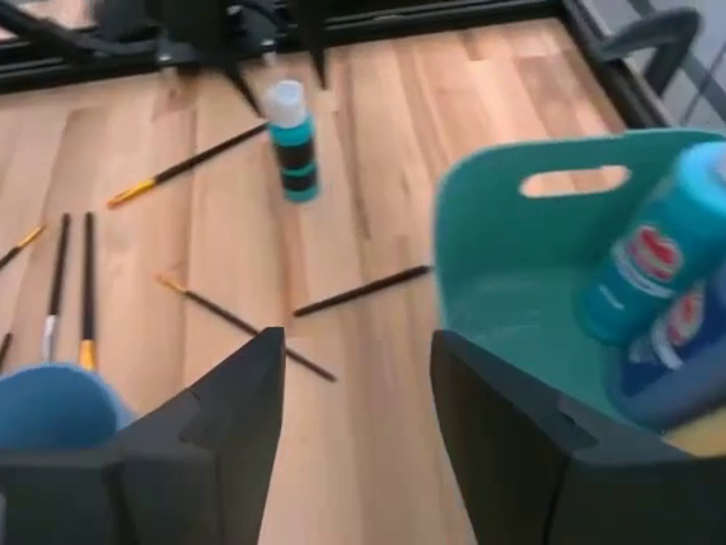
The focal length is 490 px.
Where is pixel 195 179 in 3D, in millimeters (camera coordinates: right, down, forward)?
(-150, -84, 429)

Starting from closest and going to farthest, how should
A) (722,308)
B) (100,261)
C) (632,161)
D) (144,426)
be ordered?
(144,426) < (722,308) < (632,161) < (100,261)

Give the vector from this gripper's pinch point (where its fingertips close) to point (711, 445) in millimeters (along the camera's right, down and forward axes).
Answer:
(155, 59, 123)

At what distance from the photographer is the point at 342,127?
459 millimetres

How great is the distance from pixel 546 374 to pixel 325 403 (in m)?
0.145

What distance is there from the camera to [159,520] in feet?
0.123

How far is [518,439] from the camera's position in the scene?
7.3 cm

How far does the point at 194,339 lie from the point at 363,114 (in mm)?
264

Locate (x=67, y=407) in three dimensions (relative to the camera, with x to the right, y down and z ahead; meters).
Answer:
(-0.144, 0.066, 0.224)

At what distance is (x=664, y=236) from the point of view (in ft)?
0.838

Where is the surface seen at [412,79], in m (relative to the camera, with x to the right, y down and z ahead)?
(0.048, -0.191, 0.493)

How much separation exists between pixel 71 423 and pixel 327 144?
12.22 inches

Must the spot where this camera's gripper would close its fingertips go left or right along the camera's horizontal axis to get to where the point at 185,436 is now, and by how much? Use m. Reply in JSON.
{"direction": "left", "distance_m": 0.023}

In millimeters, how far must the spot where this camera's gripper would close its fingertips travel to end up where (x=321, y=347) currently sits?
236

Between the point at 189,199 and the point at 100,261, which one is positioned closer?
the point at 100,261

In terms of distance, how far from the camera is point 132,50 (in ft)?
1.619

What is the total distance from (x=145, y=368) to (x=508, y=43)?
0.468m

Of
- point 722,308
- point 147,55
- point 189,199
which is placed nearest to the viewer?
point 722,308

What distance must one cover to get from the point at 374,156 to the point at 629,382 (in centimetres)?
26.3

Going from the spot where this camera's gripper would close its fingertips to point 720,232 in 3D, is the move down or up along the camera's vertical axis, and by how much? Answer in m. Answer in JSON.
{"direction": "up", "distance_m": 0.037}

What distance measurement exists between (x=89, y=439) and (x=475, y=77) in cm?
45.0

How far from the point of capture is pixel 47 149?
0.454 meters

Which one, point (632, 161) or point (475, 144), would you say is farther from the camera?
point (475, 144)

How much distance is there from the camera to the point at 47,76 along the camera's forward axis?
0.495m

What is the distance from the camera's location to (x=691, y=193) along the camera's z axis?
0.238 meters

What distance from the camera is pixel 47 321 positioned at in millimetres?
351

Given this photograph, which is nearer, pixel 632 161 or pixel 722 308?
pixel 722 308
